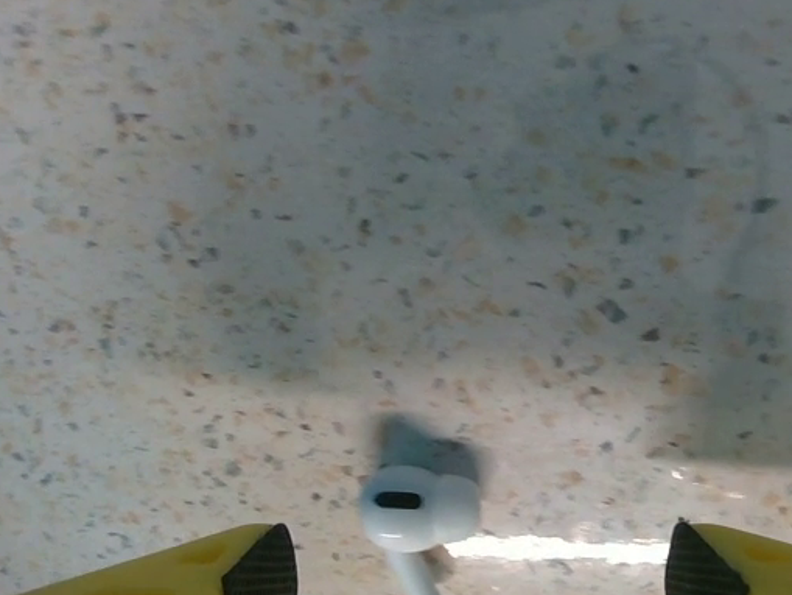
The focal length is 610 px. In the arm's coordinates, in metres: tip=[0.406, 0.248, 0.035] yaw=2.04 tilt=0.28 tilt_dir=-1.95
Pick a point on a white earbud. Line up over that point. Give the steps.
White earbud: pixel (419, 513)
Going straight down, the gripper lands at: (501, 481)
Offset right in the picture ≈ -0.013 m
Offset up in the picture ≈ -0.001 m
Picture right, in the arm's axes = (cos(yaw), sin(yaw)) = (cos(2.04), sin(2.04)) = (-0.452, 0.892)
Picture up, in the arm's axes = (-sin(yaw), cos(yaw)) = (-0.892, -0.452)
Move = offset right × picture right + offset up × picture up = -0.013 × (-0.452, 0.892) + (-0.001) × (-0.892, -0.452) = (0.007, -0.011) m
New position = tip + move = (0.406, 0.248) + (0.007, -0.011) = (0.413, 0.237) m
Distance to move = √(0.007² + (-0.011)²) = 0.013 m
Lined up before the move (within 0.02 m)? 0.013 < 0.02, so yes
